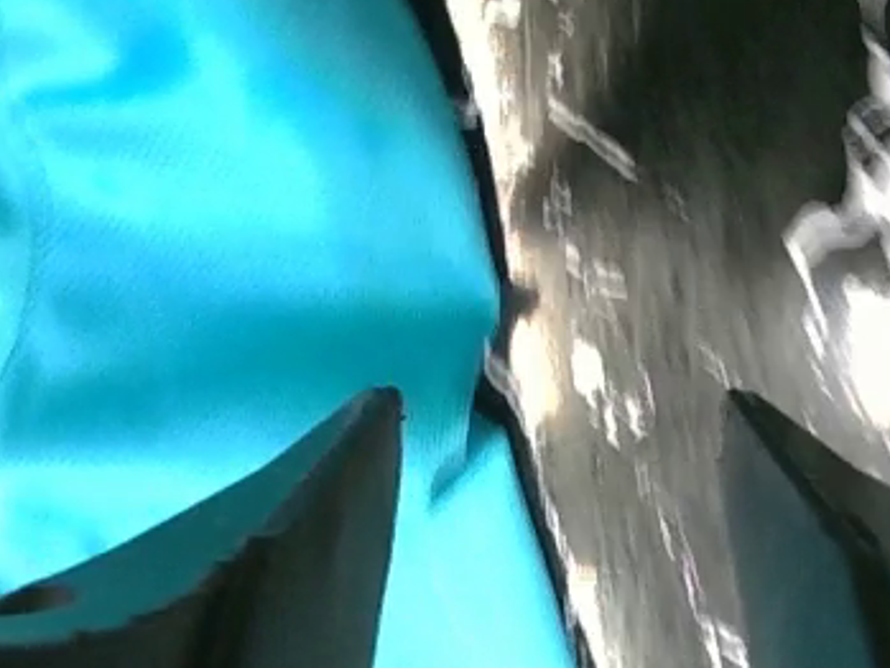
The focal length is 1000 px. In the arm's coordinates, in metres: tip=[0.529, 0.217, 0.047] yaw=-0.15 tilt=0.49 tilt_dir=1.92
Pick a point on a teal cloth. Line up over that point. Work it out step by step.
Teal cloth: at (110, 197)
Going straight down, the gripper lands at: (602, 308)
Offset right in the image ≈ -0.084 m
Offset up in the image ≈ 0.021 m
Image right, in the arm's axes = (cos(yaw), sin(yaw)) = (cos(-0.15), sin(-0.15)) = (0.989, -0.149)
Image up, in the arm's axes = (-sin(yaw), cos(yaw)) = (0.149, 0.989)
Move = offset right × image right + offset up × image up = -0.084 × (0.989, -0.149) + 0.021 × (0.149, 0.989) = (-0.080, 0.033) m
New position = tip + move = (0.529, 0.217) + (-0.080, 0.033) = (0.449, 0.250) m
Distance to move = √((-0.080)² + 0.033²) = 0.087 m
Lined up to begin with (within 0.02 m)? 0.087 ≥ 0.02, so no
